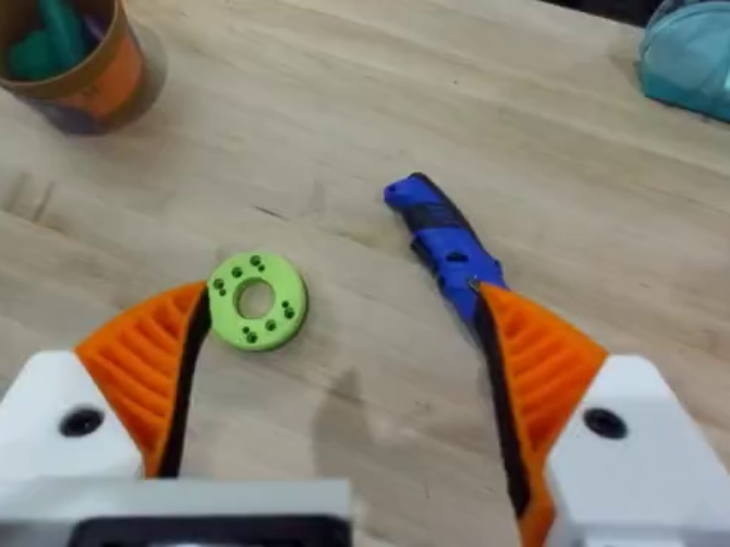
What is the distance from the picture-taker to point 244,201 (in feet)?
1.738

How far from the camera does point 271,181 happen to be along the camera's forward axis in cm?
53.5

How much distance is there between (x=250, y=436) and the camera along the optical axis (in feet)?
1.552

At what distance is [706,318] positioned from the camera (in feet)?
1.644

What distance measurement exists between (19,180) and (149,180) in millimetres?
135

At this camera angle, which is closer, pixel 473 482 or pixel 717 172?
pixel 473 482

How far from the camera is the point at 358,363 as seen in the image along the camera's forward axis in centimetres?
49.0

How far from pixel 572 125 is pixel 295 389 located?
364 millimetres

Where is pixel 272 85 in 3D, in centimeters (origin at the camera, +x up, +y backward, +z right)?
(19.3, -56.3, -9.5)

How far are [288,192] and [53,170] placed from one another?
24.0 centimetres

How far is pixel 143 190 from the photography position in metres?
0.533

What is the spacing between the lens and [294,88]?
1.844ft

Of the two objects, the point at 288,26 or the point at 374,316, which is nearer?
the point at 374,316

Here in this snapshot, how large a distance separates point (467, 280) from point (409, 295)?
0.201 ft

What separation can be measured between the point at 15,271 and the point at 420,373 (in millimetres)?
392

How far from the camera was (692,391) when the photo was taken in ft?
1.590

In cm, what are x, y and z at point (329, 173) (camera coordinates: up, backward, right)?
(9.7, -53.7, -3.5)

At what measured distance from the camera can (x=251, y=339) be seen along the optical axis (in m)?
0.480

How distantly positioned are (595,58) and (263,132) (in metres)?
0.340

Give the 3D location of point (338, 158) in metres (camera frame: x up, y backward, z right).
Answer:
(0.112, -0.541, -0.026)

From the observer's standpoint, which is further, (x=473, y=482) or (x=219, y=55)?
(x=219, y=55)
